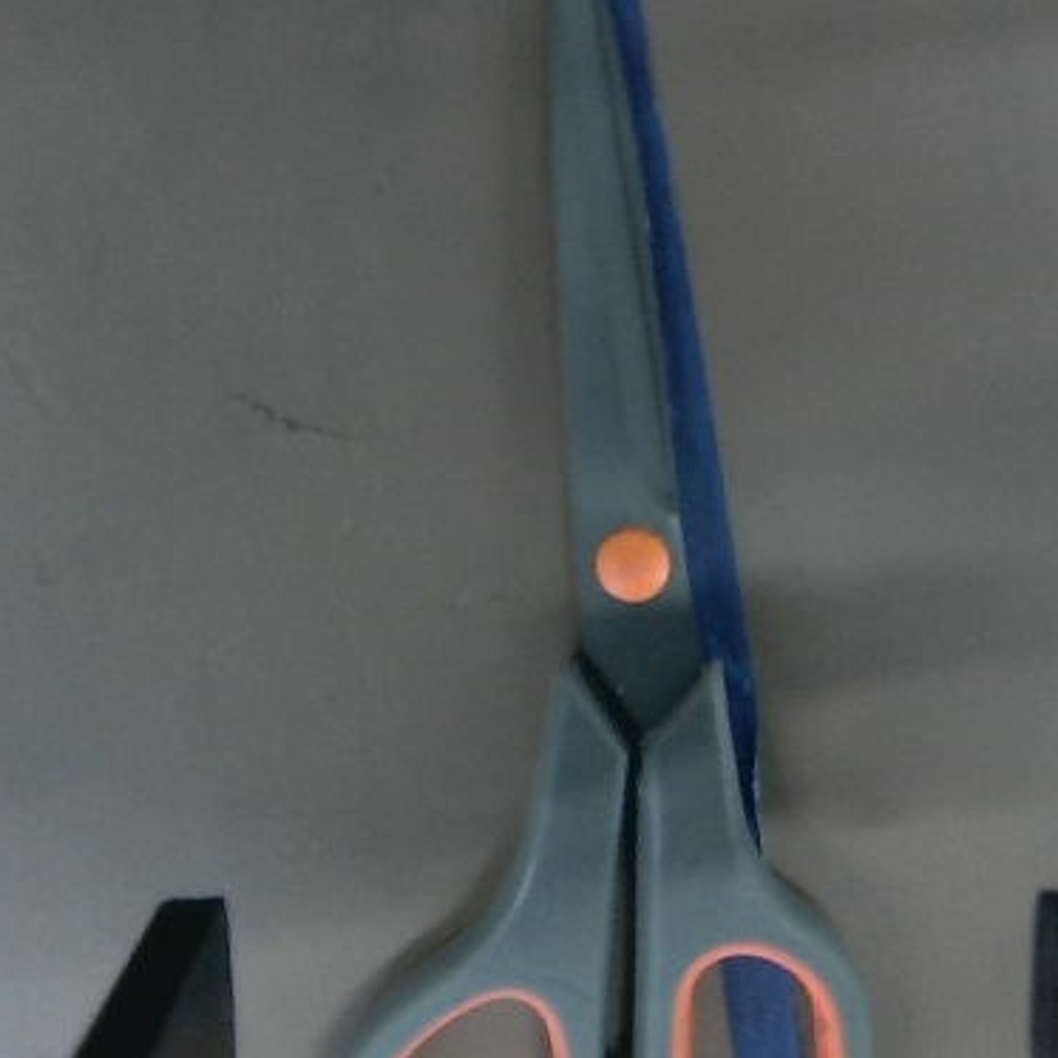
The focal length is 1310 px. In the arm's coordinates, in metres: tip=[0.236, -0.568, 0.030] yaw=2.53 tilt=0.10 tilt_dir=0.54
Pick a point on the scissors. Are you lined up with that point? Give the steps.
Scissors: at (642, 704)
Where the gripper would land: (616, 828)
Gap right in the picture ~ 0.003 m
Gap up in the picture ~ 0.018 m
Picture right, in the arm's axes = (cos(yaw), sin(yaw)) = (cos(2.53), sin(2.53)) = (-0.819, 0.574)
Picture up, in the arm's axes = (-sin(yaw), cos(yaw)) = (-0.574, -0.819)
Move = gap right * picture right + gap up * picture up = 0.003 * (-0.819, 0.574) + 0.018 * (-0.574, -0.819) = (-0.013, -0.013) m
Target = tip + move = (0.236, -0.568) + (-0.013, -0.013) = (0.223, -0.581) m
Length of the move = sqrt((-0.013)**2 + (-0.013)**2) = 0.018 m
Lined up (within 0.02 m)? 0.018 < 0.02, so yes
